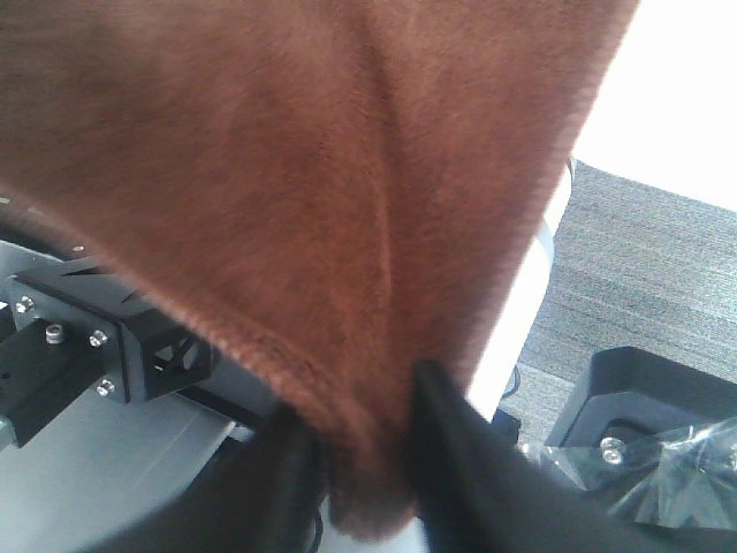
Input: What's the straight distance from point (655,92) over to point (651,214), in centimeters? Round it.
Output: 100 cm.
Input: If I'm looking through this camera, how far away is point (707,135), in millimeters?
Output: 187 mm.
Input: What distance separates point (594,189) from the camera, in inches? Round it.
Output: 43 in.
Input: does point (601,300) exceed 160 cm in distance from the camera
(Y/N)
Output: N.
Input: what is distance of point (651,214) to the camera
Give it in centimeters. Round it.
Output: 109 cm.
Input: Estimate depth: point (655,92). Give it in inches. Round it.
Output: 8 in.
